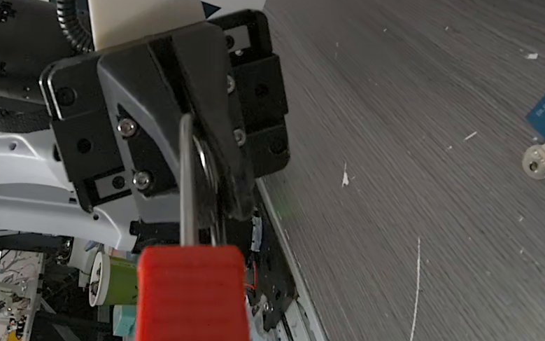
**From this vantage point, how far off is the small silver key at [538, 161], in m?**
About 0.287 m

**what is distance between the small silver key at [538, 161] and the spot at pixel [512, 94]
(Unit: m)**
About 0.046 m

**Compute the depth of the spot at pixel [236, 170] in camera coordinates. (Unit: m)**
About 0.141 m

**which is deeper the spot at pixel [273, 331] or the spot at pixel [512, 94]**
The spot at pixel [273, 331]

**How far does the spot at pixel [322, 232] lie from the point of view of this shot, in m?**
About 0.458 m

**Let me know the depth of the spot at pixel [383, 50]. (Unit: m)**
About 0.421 m

